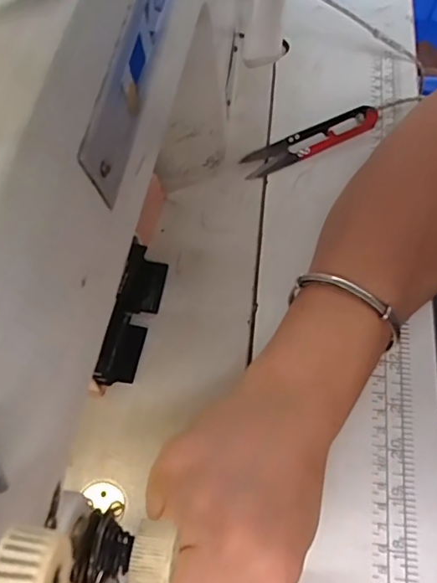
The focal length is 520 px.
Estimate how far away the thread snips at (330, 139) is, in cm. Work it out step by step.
Edges: (240, 163), (373, 106)
True span ≈ 10.4 cm
Span in the image = √((373 - 240)² + (163 - 106)²) = 145 px
Distance from the camera = focal length · true span / span in the image = 520 · 10.4 / 145 = 37.3 cm
